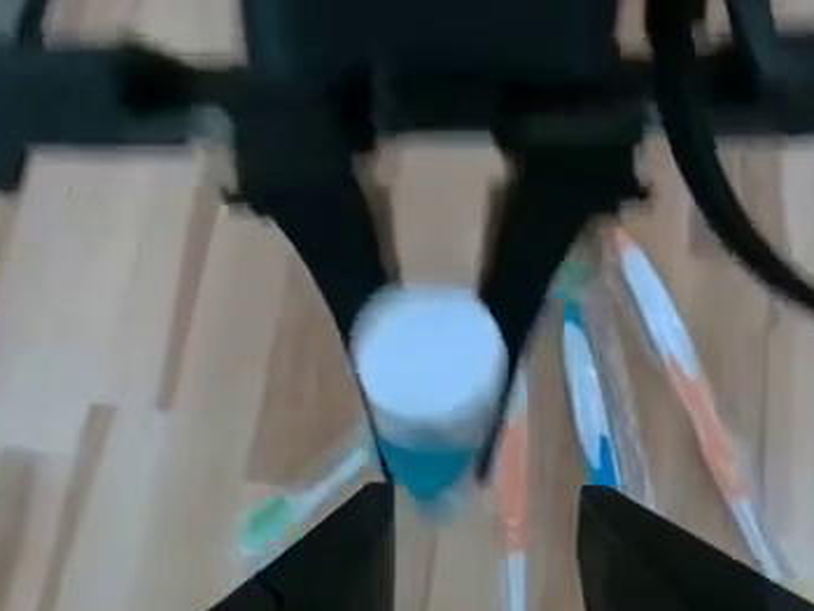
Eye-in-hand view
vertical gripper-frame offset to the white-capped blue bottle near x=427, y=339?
Up: 2.1 cm.
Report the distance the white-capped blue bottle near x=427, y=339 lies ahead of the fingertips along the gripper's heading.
1.7 cm.
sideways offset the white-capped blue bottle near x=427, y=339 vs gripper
Left: 0.9 cm.
